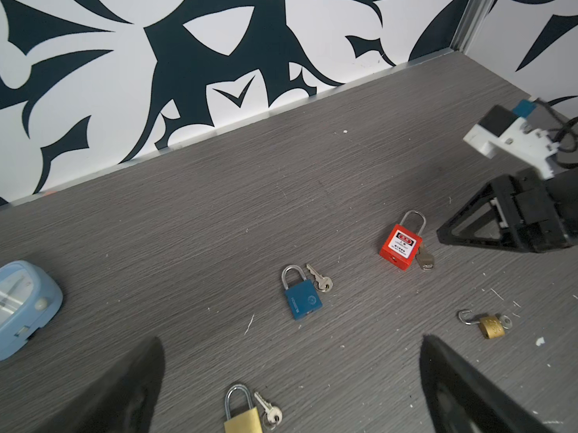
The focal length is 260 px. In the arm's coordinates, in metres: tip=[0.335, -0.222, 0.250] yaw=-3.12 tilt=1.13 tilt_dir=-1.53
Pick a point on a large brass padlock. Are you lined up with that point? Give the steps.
Large brass padlock: pixel (243, 429)
Spot straight below the gripper: (296, 400)
Offset right in the image ≈ -0.053 m
Offset up in the image ≈ -0.022 m
Image right, in the arm's axes = (cos(yaw), sin(yaw)) = (cos(-3.12), sin(-3.12)) = (-1.000, -0.022)
Image up, in the arm's axes = (-sin(yaw), cos(yaw)) = (0.022, -1.000)
Move = offset right × image right + offset up × image up = -0.053 × (-1.000, -0.022) + (-0.022) × (0.022, -1.000) = (0.053, 0.023) m
New position = tip + move = (0.335, -0.222) + (0.053, 0.023) = (0.388, -0.199) m
Distance to move = √(0.053² + 0.023²) = 0.058 m
Lined up (within 0.02 m)? 0.058 ≥ 0.02, so no
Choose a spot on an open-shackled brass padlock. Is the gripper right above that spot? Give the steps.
Open-shackled brass padlock: pixel (493, 323)
Spot straight below the gripper: (296, 400)
Offset right in the image ≈ 0.231 m
Offset up in the image ≈ 0.064 m
Image right, in the arm's axes = (cos(yaw), sin(yaw)) = (cos(-3.12), sin(-3.12)) = (-1.000, -0.022)
Image up, in the arm's axes = (-sin(yaw), cos(yaw)) = (0.022, -1.000)
Move = offset right × image right + offset up × image up = 0.231 × (-1.000, -0.022) + 0.064 × (0.022, -1.000) = (-0.230, -0.069) m
New position = tip + move = (0.335, -0.222) + (-0.230, -0.069) = (0.105, -0.291) m
Distance to move = √((-0.230)² + (-0.069)²) = 0.240 m
Lined up (within 0.02 m)? 0.240 ≥ 0.02, so no
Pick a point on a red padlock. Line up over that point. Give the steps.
Red padlock: pixel (399, 248)
Spot straight below the gripper: (296, 400)
Offset right in the image ≈ 0.143 m
Offset up in the image ≈ 0.152 m
Image right, in the arm's axes = (cos(yaw), sin(yaw)) = (cos(-3.12), sin(-3.12)) = (-1.000, -0.022)
Image up, in the arm's axes = (-sin(yaw), cos(yaw)) = (0.022, -1.000)
Move = offset right × image right + offset up × image up = 0.143 × (-1.000, -0.022) + 0.152 × (0.022, -1.000) = (-0.140, -0.155) m
New position = tip + move = (0.335, -0.222) + (-0.140, -0.155) = (0.195, -0.377) m
Distance to move = √((-0.140)² + (-0.155)²) = 0.209 m
Lined up already (within 0.02 m)? 0.209 ≥ 0.02, so no
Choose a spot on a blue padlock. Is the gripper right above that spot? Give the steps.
Blue padlock: pixel (303, 299)
Spot straight below the gripper: (296, 400)
Offset right in the image ≈ 0.013 m
Offset up in the image ≈ 0.095 m
Image right, in the arm's axes = (cos(yaw), sin(yaw)) = (cos(-3.12), sin(-3.12)) = (-1.000, -0.022)
Image up, in the arm's axes = (-sin(yaw), cos(yaw)) = (0.022, -1.000)
Move = offset right × image right + offset up × image up = 0.013 × (-1.000, -0.022) + 0.095 × (0.022, -1.000) = (-0.011, -0.095) m
New position = tip + move = (0.335, -0.222) + (-0.011, -0.095) = (0.324, -0.317) m
Distance to move = √((-0.011)² + (-0.095)²) = 0.096 m
Lined up (within 0.02 m)? 0.096 ≥ 0.02, so no
